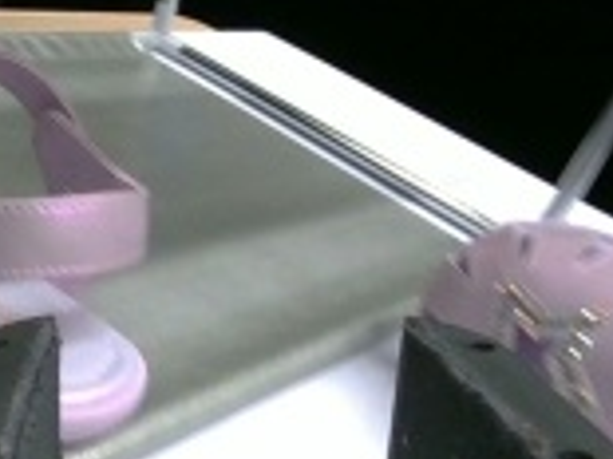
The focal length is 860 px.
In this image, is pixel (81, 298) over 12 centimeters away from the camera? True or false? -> True
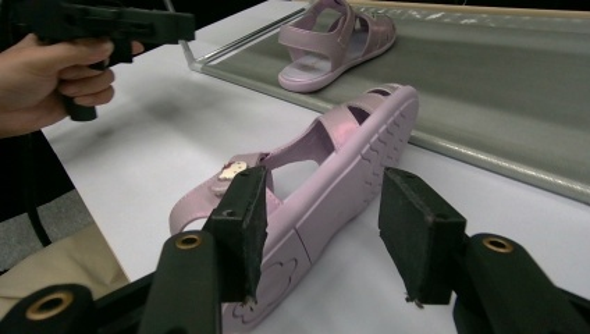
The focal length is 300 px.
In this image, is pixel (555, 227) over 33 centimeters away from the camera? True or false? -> False
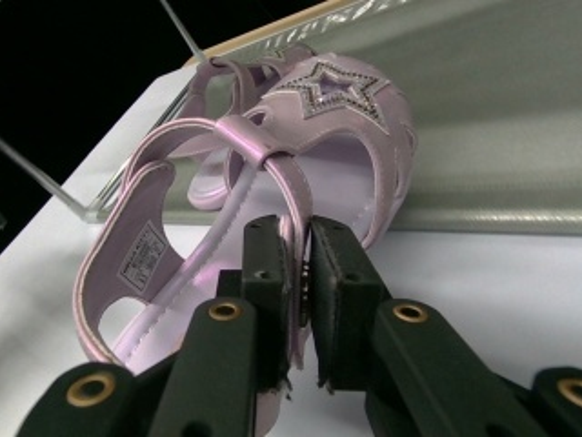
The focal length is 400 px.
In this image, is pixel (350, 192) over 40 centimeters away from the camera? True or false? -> False
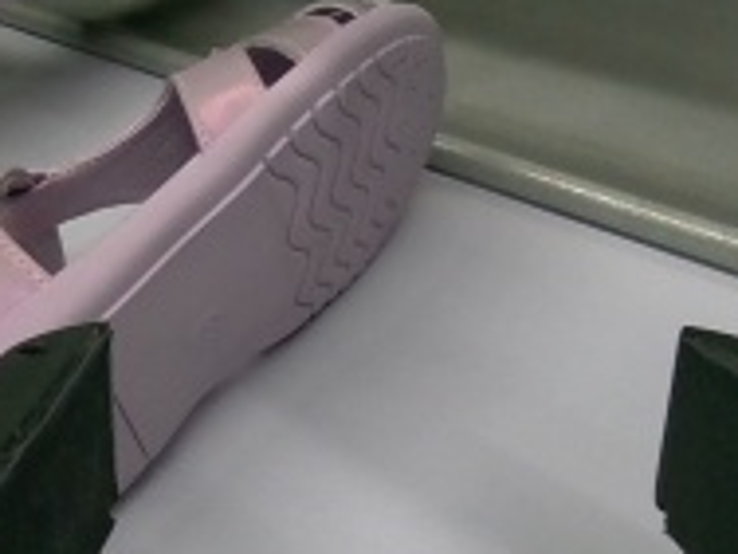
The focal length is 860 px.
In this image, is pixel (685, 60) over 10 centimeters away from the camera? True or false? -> True
